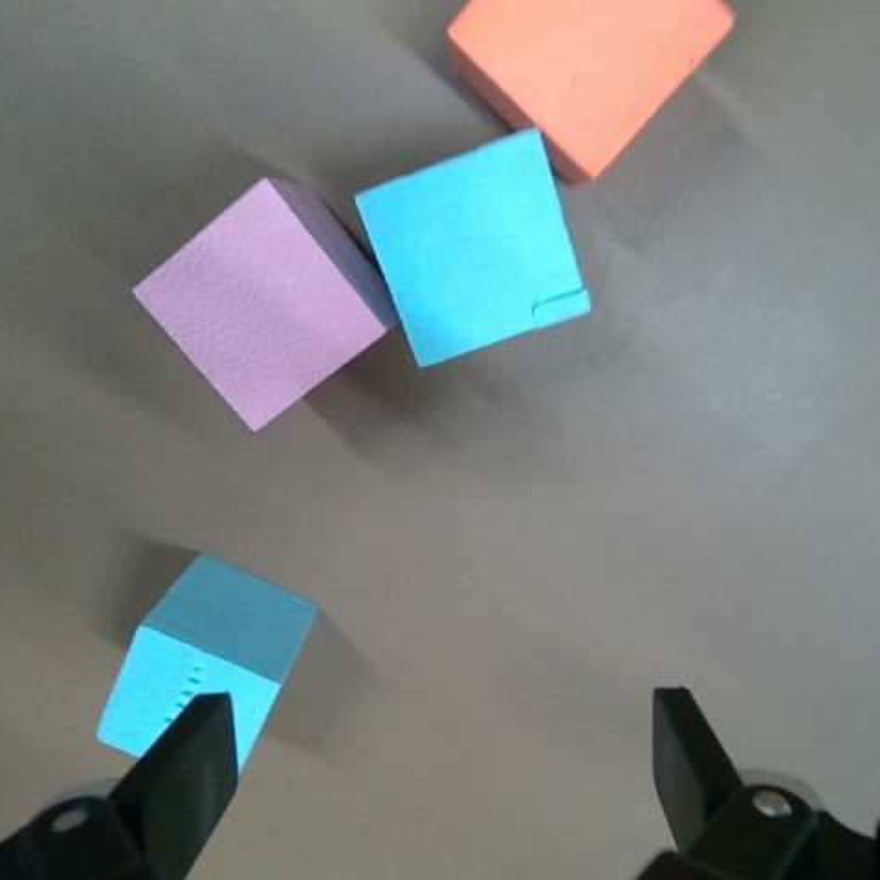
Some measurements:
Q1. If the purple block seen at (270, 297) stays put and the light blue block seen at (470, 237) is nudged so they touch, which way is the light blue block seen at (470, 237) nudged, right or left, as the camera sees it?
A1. Left

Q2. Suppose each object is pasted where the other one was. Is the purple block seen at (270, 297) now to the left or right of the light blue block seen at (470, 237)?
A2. Right

